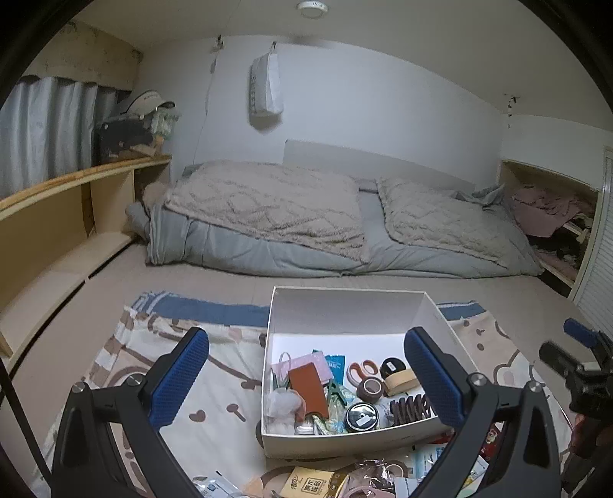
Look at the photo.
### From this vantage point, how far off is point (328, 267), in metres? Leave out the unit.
0.737

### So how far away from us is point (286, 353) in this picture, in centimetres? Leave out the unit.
41.4

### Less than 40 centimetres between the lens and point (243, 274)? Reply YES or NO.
NO

